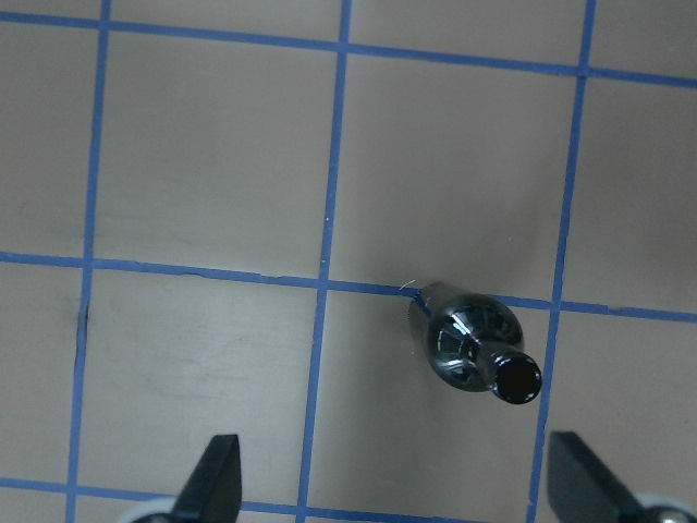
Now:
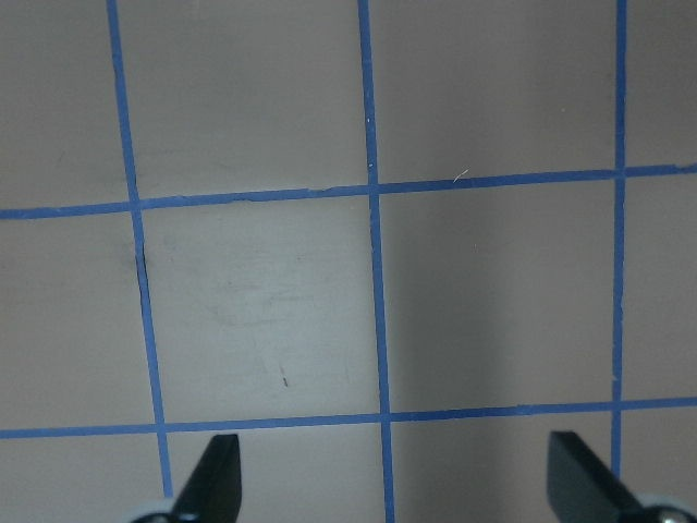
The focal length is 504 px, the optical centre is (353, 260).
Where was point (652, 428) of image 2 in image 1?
out of view
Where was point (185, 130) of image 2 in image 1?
[151, 200]
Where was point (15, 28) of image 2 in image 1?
[4, 78]
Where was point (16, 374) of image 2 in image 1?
out of view
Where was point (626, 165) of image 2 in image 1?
[562, 298]
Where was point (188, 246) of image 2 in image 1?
[133, 311]
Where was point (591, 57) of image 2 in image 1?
[542, 195]
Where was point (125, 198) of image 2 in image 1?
[79, 255]
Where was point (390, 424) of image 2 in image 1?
[305, 518]
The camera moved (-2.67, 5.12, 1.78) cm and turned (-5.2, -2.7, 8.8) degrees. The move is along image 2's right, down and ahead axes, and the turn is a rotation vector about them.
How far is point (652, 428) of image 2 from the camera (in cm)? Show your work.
In image 1: out of view, so can't triangulate
Depth by eye: about 52.7 cm
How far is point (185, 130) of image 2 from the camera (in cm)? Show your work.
In image 1: (151, 200)
Lens distortion: small
Corrected for the turn = (151, 200) rotated by (5.2, 2.7, -8.8) degrees = (166, 185)
Parallax in y = 185 - 130 = 55 px
Pixels from centre = 185 - 260 = -75 px
Depth = (focal length * move down - pixels from centre * move ahead) / parallax = (504 * 5.12 - (-75) * 1.78) / 55 = (2580.48 - (-133.5)) / 55 = 2713.98 / 55 = 49.3 cm
